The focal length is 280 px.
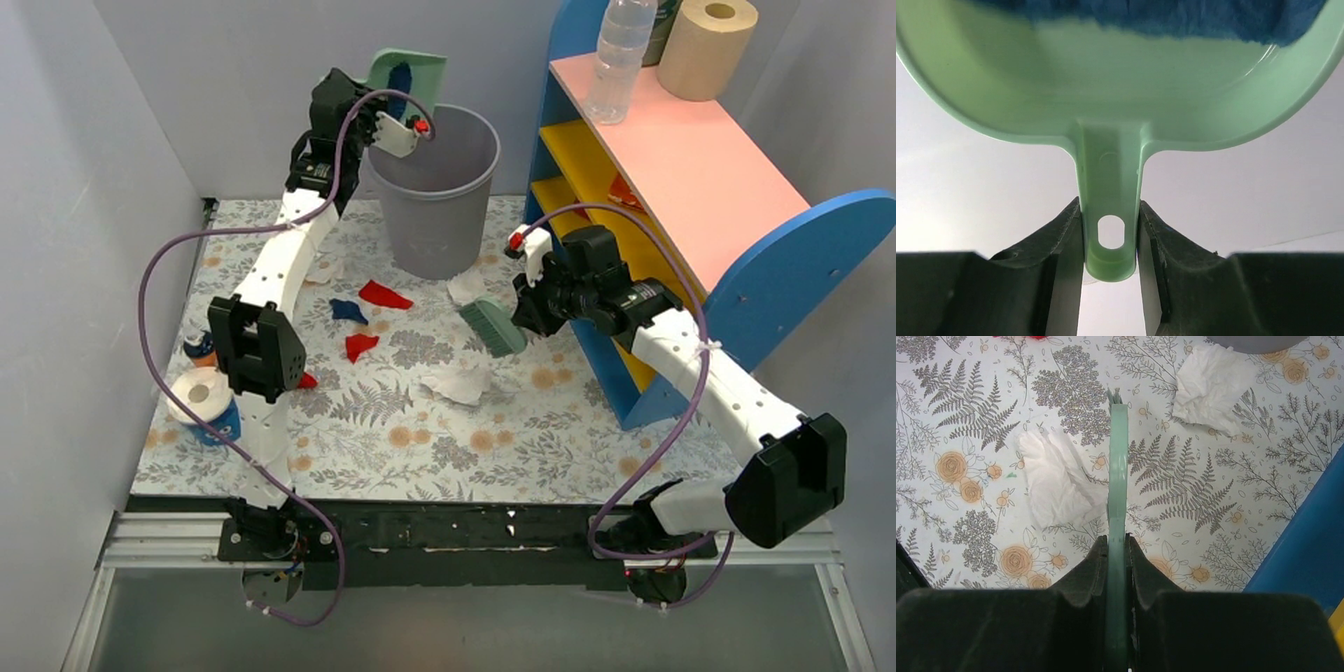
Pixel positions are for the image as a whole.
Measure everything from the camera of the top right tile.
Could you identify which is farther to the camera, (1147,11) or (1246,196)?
(1246,196)

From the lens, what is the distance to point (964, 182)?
1.228 feet

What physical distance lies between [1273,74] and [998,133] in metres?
0.10

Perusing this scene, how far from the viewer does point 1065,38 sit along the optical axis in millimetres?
114

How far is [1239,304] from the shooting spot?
32 mm

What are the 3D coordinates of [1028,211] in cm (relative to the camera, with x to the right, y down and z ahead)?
(-13.0, 6.2, 41.1)

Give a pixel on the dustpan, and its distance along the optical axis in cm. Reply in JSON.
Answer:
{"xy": [1109, 160], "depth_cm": 10.9}

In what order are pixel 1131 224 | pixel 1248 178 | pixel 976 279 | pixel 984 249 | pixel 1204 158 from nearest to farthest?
pixel 976 279 → pixel 1131 224 → pixel 1204 158 → pixel 1248 178 → pixel 984 249

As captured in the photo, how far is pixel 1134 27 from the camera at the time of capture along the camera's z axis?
109mm

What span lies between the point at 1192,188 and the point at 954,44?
0.33 meters

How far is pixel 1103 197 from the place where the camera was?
0.12m

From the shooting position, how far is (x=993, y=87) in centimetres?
11.7

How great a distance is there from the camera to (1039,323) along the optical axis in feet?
0.20

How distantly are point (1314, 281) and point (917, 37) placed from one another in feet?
0.40

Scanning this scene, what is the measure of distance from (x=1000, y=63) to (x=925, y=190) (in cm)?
34.6

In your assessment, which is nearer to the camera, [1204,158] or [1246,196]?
[1204,158]

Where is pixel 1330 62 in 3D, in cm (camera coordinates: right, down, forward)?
(6.3, -3.2, 8.0)

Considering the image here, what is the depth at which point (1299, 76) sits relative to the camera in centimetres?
9.0
